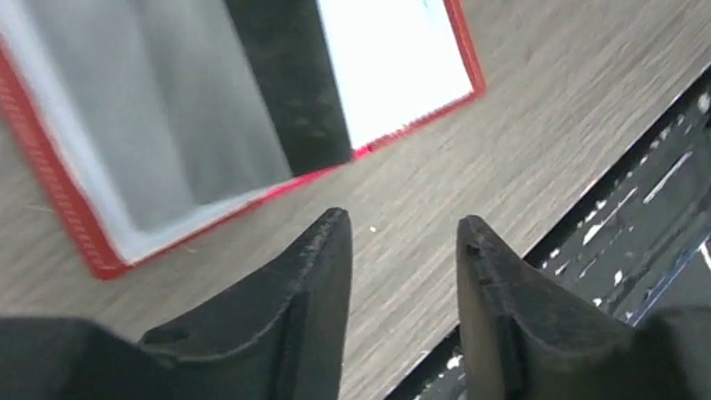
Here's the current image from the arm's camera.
The card holder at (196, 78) sideways from the fingers: how far (cm)? Positive means right.
-6.4

if the hand moves 8.8 centimetres straight ahead, does it still fall short of the card holder
nope

